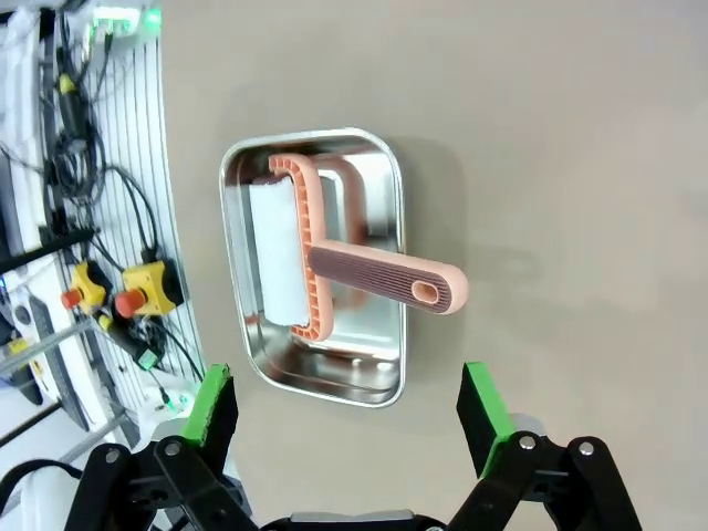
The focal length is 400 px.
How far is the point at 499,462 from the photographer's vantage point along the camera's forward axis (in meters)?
0.086

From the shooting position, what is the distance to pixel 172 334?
0.653 meters

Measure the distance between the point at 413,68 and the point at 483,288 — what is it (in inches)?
6.19

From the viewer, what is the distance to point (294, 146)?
9.77 inches

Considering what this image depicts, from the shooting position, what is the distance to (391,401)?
0.255m

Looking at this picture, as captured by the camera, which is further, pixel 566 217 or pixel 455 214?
pixel 455 214

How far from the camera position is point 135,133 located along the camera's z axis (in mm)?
547

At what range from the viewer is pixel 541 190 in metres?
0.233

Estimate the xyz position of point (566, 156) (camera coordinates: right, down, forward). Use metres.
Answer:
(0.132, -0.072, 0.220)

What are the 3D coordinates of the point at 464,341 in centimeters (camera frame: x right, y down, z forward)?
(8.0, 5.1, 28.6)

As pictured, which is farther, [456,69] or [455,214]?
[455,214]

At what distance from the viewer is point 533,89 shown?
21.5cm

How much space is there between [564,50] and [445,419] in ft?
0.953

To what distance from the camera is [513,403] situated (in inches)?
11.20

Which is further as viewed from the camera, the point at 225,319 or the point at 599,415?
the point at 225,319

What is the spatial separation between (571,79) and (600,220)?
91 millimetres

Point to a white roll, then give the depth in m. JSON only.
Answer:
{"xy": [278, 252], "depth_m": 0.276}

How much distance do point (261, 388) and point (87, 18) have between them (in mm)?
572
